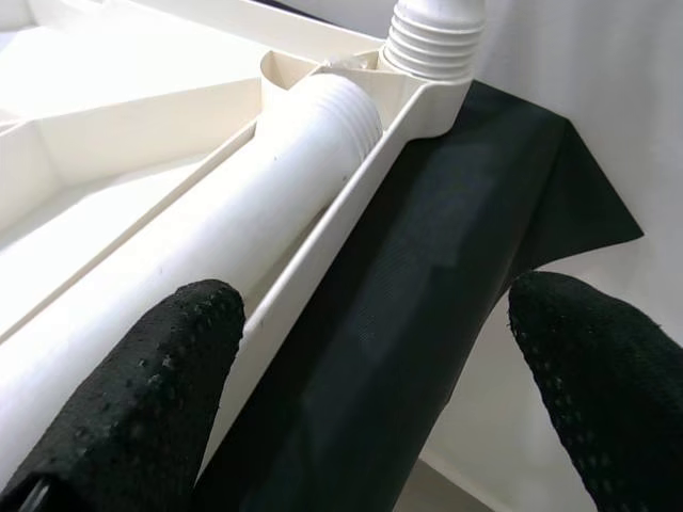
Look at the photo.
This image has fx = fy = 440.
The distance between the camera and pixel (x=425, y=148) comes out to 28.3 cm.
Going straight from the leg located at (x=213, y=244) to the black cloth located at (x=448, y=244) covers 12.8 cm.
Comparing pixel (x=510, y=114) with the black cloth located at (x=448, y=244), the object at greater depth is pixel (x=510, y=114).
Checking the leg located at (x=213, y=244) against pixel (x=666, y=78), the farther from the camera turns out to be pixel (x=666, y=78).
As far as I can tell, pixel (x=444, y=122) is 28.5 cm from the camera.
